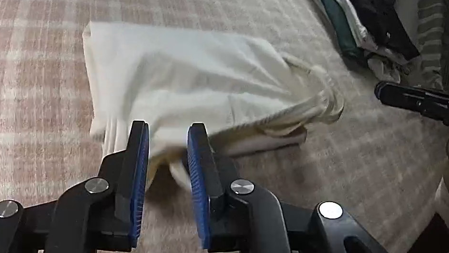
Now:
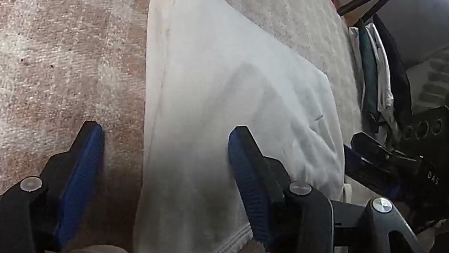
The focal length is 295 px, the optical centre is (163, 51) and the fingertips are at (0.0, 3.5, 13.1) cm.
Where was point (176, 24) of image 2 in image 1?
[95, 50]
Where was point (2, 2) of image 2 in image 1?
out of view
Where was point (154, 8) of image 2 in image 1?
[87, 47]
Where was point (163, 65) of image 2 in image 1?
[97, 82]
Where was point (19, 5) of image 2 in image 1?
[7, 74]
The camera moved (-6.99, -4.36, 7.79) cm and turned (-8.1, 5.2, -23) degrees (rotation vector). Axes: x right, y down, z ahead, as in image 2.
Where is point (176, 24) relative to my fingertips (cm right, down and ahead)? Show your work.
Match in image 1: (95, 50)
Lens distortion: small
Without the rotation = (95, 50) rotated by (8.1, -5.2, 23) degrees = (80, -25)
Parallax in x = 80 − 176 = -96 px
Pixels from centre = 80 − 163 = -83 px
Depth = (focal length × move right − pixels from centre × move ahead) / parallax = (295 × (-6.99) − (-83) × 7.79) / (-96) = (-2062.05 − (-646.57)) / (-96) = -1415.48 / (-96) = 14.7 cm
Right of the camera = (x − centre x) × depth / focal length = (176 − 163) × 14.7 / 295 = 0.6 cm
Down from the camera = (y − centre y) × depth / focal length = (24 − 51) × 14.7 / 295 = -1.3 cm
Offset = (right, down, depth) − fingertips = (0.6, -1.3, 14.7) − (0.0, 3.5, 13.1) = (0.6, -4.8, 1.6) cm
Between the fingers? no
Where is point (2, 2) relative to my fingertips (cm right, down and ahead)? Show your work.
Match in image 1: out of view, so can't triangulate
Depth ≈ 11.2 cm
Right of the camera ≈ -7.0 cm
Down from the camera ≈ -2.1 cm
Offset = (right, down, depth) − fingertips = (-7.0, -2.1, 11.2) − (0.0, 3.5, 13.1) = (-7.0, -5.6, -1.9) cm
Between the fingers? no
